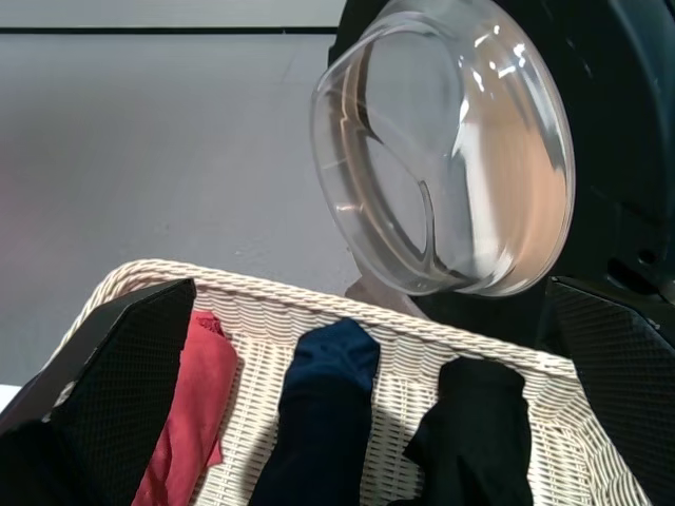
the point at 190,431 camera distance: 11.8 in
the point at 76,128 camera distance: 54.8 in
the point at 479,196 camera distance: 12.9 in
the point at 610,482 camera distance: 12.8 in
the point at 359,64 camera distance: 15.6 in
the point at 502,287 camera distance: 14.9 in
